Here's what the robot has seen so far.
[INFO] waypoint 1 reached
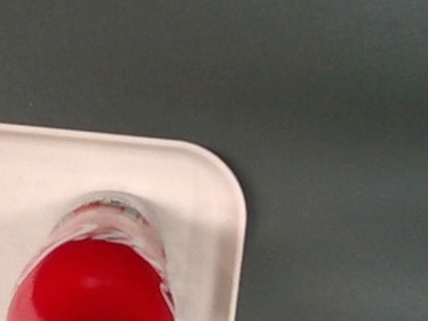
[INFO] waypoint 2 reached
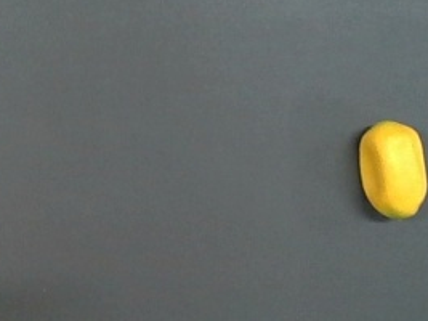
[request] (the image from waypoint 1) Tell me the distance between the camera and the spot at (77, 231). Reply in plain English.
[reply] Judging by eye, the spot at (77, 231) is 0.191 meters from the camera.
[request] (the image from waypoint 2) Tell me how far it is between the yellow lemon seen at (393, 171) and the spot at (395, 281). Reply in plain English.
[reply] In the real scene, the yellow lemon seen at (393, 171) and the spot at (395, 281) are separated by 0.115 meters, point to point.
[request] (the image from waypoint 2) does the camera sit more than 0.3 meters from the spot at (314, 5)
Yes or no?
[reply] Yes.
